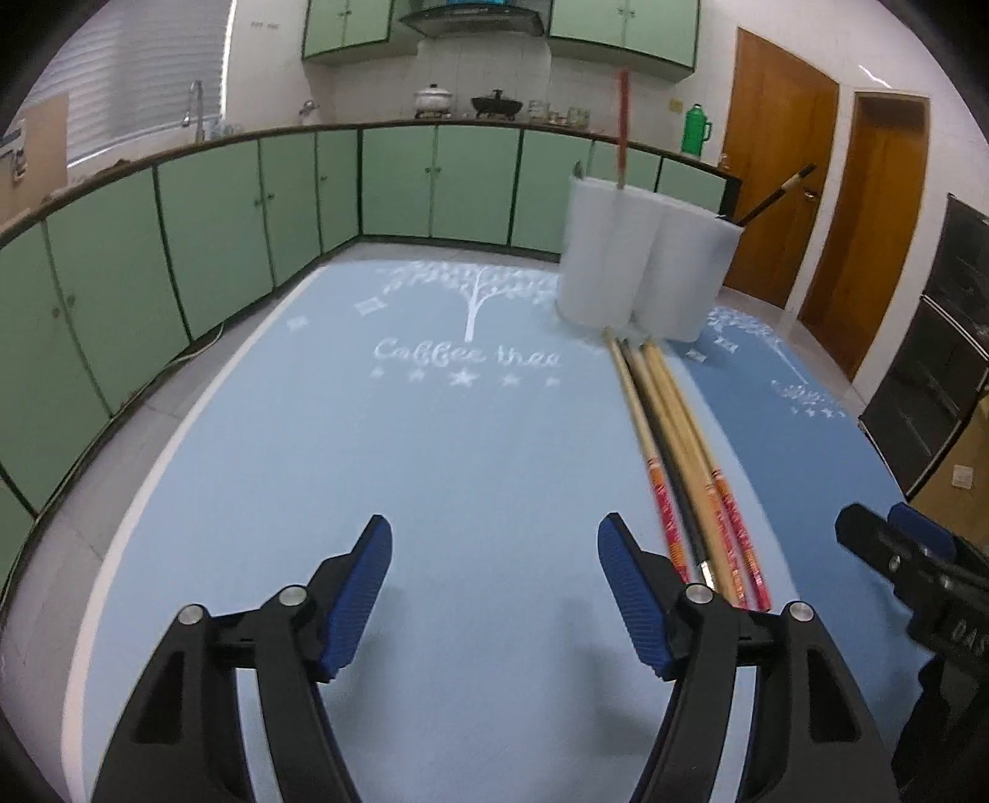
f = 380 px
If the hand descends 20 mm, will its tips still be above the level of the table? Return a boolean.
True.
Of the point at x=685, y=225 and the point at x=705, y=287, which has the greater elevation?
It's the point at x=685, y=225.
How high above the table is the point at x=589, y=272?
It's 49 mm up.
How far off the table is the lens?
The camera is at 145 mm.
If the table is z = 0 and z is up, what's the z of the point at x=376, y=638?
It's 0 mm up.
